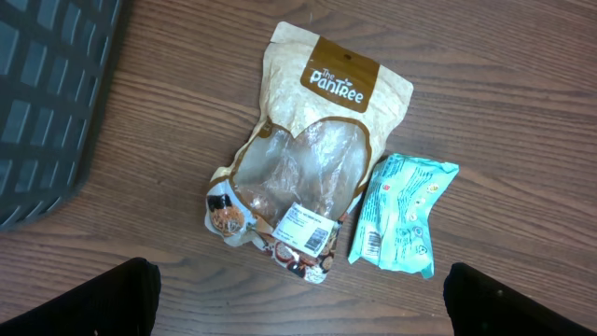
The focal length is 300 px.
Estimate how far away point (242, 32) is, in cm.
30.8
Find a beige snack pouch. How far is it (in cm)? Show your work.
Pixel: (334, 99)
Edge pixels: (258, 247), (349, 51)
Apparent span = sqrt((349 - 258)^2 + (247 - 51)^2) = 216 px
Actual span: about 21.1 cm
Depth = focal length * actual span / apparent span = 300 * 21.1 / 216 = 29.3 cm
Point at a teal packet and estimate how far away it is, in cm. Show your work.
Pixel: (411, 180)
Edge pixels: (390, 270), (417, 157)
Apparent span = sqrt((417 - 390)^2 + (270 - 157)^2) = 116 px
Actual span: about 11.1 cm
Depth = focal length * actual span / apparent span = 300 * 11.1 / 116 = 28.7 cm
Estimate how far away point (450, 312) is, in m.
0.093
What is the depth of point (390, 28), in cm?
32.1
